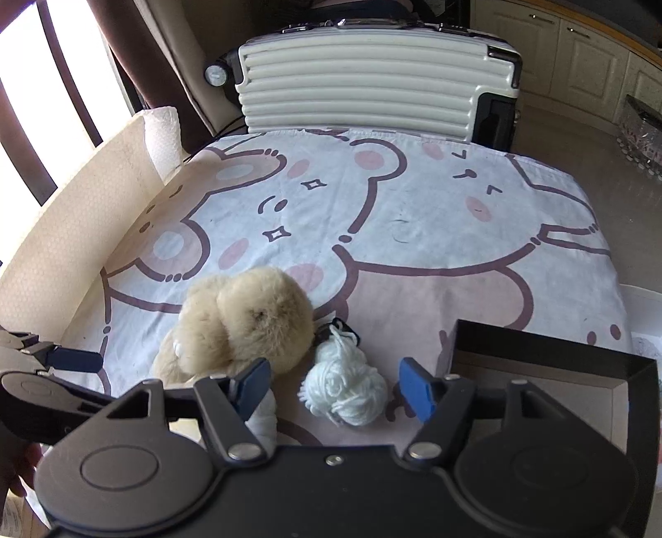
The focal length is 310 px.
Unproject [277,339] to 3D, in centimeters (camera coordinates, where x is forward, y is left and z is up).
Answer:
(21.4, 4.3, -3.8)

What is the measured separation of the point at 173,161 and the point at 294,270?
1.313ft

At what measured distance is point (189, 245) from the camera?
0.372 m

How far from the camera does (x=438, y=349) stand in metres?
0.256

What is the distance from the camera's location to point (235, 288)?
0.737 feet

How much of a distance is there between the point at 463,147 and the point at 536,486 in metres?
0.485

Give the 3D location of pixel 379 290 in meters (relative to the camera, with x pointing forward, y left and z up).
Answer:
(0.297, -0.041, -0.004)

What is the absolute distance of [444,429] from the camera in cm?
6.2

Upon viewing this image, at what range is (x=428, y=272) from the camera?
11.95 inches

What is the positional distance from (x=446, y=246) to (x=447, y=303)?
0.074 metres

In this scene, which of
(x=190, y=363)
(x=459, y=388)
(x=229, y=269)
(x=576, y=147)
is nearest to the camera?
(x=459, y=388)

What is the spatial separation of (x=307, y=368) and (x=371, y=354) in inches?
2.24

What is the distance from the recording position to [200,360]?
0.671 feet

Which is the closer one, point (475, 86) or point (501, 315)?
point (501, 315)

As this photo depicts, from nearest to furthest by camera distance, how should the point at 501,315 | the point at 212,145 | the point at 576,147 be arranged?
1. the point at 501,315
2. the point at 212,145
3. the point at 576,147

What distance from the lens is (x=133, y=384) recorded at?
0.866ft

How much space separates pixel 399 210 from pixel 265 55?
351mm

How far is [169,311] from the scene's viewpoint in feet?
1.027

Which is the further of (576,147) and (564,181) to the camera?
(576,147)

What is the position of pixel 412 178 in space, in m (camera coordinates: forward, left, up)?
(0.399, -0.104, 0.150)

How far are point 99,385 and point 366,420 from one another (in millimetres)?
304

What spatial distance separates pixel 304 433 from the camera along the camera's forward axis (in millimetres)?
227
